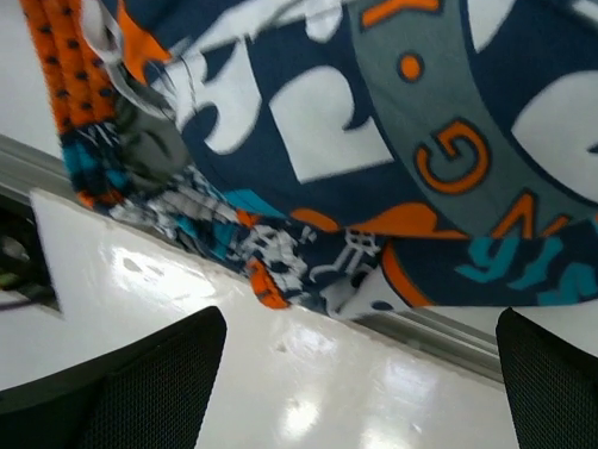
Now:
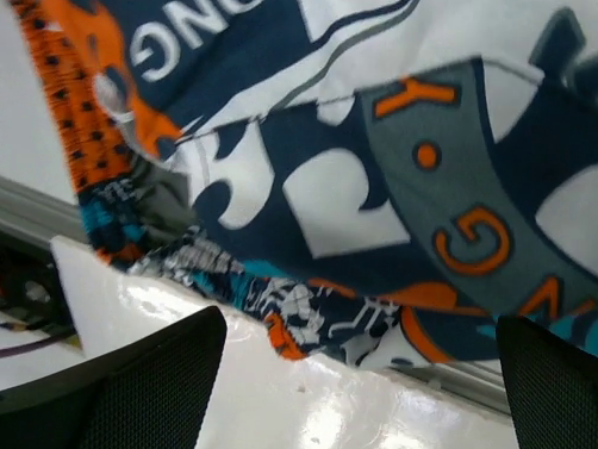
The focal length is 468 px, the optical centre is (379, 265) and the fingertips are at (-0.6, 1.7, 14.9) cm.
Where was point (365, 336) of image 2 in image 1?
[345, 283]
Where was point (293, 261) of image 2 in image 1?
[278, 189]
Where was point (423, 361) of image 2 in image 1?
[403, 305]
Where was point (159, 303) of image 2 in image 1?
[140, 261]
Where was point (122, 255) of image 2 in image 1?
[103, 199]
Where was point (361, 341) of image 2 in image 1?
[342, 289]
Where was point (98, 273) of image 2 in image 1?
[79, 229]
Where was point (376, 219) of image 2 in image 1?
[360, 138]
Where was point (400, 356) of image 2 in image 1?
[381, 300]
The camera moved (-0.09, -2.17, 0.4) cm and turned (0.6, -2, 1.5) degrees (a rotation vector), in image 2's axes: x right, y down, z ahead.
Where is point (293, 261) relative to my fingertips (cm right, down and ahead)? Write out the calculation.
In image 1: (278, 189)
Lens distortion: small
Corrected for the turn = (278, 189) rotated by (-0.6, 2, -1.5) degrees = (293, 197)
Parallax in y = 197 - 261 = -64 px
Pixels from centre = 197 - 265 = -68 px
Depth = (focal length · move down - pixels from centre · move ahead) / parallax = (468 · (-2.17) - (-68) · 0.4) / (-64) = (-1015.56 - (-27.2)) / (-64) = -988.36 / (-64) = 15.4 cm
Right of the camera = (x - centre x) · depth / focal length = (293 - 379) · 15.4 / 468 = -2.8 cm
Down from the camera = (y - centre y) · depth / focal length = (261 - 265) · 15.4 / 468 = -0.1 cm
Offset = (right, down, depth) - fingertips = (-2.8, -0.1, 15.4) - (-0.6, 1.7, 14.9) = (-2.2, -1.8, 0.5) cm
Would closing now pinch that exact spot? no
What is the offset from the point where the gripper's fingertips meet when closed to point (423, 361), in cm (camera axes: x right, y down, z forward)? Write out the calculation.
In image 1: (403, 305)
Lens distortion: small
Corrected for the turn = (403, 305) rotated by (-0.6, 2, -1.5) degrees = (421, 309)
Parallax in y = 309 - 361 = -52 px
Pixels from centre = 309 - 265 = 44 px
Depth = (focal length · move down - pixels from centre · move ahead) / parallax = (468 · (-2.17) - 44 · 0.4) / (-52) = (-1015.56 - 17.6) / (-52) = -1033.16 / (-52) = 19.9 cm
Right of the camera = (x - centre x) · depth / focal length = (423 - 379) · 19.9 / 468 = 1.9 cm
Down from the camera = (y - centre y) · depth / focal length = (361 - 265) · 19.9 / 468 = 4.1 cm
Offset = (right, down, depth) - fingertips = (1.9, 4.1, 19.9) - (-0.6, 1.7, 14.9) = (2.5, 2.4, 5.0) cm
Would closing now pinch that exact spot? no
